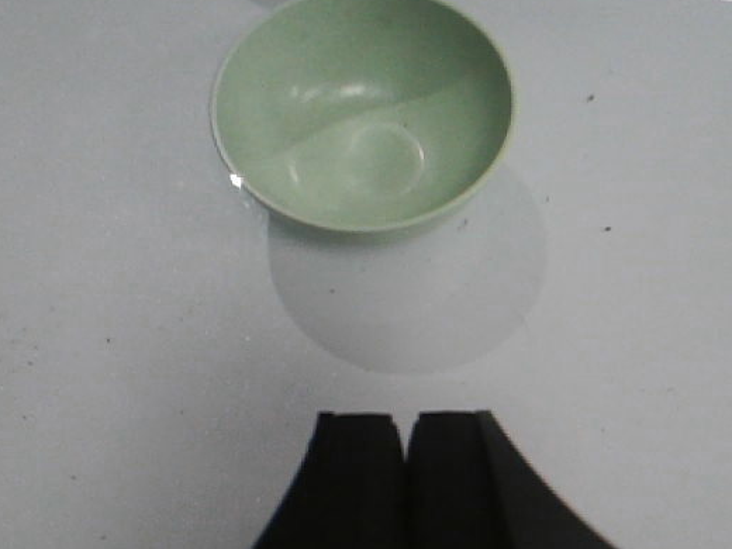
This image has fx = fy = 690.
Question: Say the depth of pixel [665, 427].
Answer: Roughly 0.302 metres

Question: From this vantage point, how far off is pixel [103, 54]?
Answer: Roughly 0.396 metres

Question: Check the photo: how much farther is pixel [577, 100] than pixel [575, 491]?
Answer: Roughly 0.083 metres

